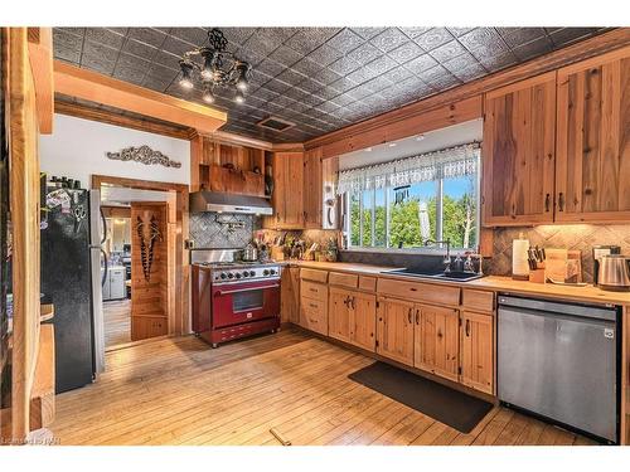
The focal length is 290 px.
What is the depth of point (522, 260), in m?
2.451
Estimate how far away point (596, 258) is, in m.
2.141
